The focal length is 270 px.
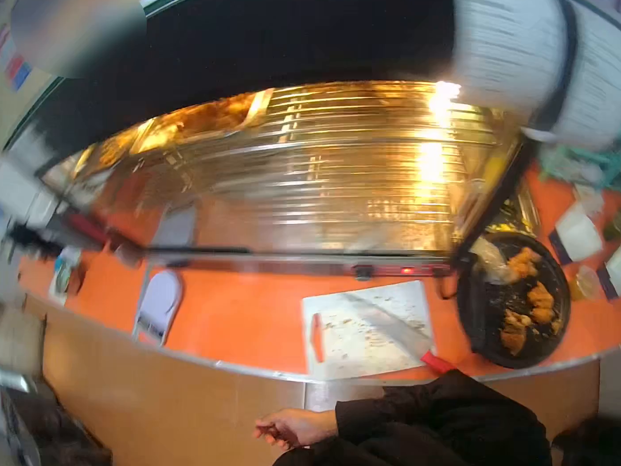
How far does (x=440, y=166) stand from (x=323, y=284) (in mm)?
435

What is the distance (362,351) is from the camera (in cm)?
57.0

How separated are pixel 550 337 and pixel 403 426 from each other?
45.4cm

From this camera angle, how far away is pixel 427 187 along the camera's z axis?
1.989 feet

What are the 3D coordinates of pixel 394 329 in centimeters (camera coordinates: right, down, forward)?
(19.2, 22.3, 57.9)

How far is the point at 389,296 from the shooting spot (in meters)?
0.624

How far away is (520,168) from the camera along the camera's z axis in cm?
71.9

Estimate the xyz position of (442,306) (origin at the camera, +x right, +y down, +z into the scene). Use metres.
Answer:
(0.304, 0.169, 0.563)

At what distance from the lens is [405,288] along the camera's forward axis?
0.619m

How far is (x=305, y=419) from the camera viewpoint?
347 mm

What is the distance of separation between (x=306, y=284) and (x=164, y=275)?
449 mm

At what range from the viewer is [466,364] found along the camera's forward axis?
467 millimetres

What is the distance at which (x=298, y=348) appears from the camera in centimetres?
71.2

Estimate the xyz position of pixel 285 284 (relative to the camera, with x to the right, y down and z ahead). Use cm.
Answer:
(-6.9, 13.8, 72.7)

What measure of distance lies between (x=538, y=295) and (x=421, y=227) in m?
0.353

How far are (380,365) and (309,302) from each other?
0.229 metres

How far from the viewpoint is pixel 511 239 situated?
59.9cm

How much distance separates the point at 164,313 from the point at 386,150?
30.58 inches
